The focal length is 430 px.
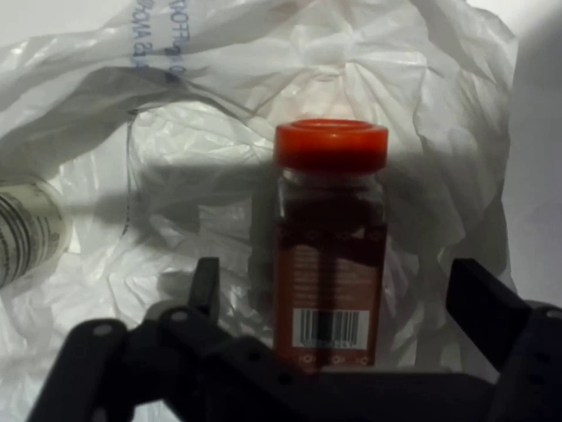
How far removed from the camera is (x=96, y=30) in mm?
136

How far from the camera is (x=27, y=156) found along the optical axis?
0.610 feet

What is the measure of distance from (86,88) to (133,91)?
2.8 cm

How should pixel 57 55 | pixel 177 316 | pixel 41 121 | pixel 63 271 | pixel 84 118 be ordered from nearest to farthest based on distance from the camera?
1. pixel 177 316
2. pixel 57 55
3. pixel 41 121
4. pixel 84 118
5. pixel 63 271

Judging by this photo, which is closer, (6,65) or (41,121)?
(6,65)

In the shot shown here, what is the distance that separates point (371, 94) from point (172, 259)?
11.8cm

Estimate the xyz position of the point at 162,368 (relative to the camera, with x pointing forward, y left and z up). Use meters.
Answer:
(0.111, 0.031, -0.042)

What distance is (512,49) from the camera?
0.473ft

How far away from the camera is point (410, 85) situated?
17.3 cm

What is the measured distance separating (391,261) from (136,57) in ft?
0.44

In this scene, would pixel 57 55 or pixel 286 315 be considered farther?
pixel 286 315

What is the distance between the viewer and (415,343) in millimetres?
188

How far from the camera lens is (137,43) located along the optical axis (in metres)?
0.14

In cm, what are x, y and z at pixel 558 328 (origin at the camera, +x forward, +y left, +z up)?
(11.3, -6.9, -3.0)

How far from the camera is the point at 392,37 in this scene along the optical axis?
16.6cm

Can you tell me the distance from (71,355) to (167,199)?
11.0 centimetres

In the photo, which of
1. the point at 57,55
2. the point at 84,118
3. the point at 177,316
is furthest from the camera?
the point at 84,118

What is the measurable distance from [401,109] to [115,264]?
0.15 m

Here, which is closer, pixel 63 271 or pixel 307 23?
pixel 307 23

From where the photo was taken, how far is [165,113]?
0.626ft

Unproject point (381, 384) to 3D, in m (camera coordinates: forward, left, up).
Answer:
(0.093, -0.021, -0.037)

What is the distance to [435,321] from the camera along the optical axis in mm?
182

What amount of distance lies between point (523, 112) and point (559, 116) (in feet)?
0.05
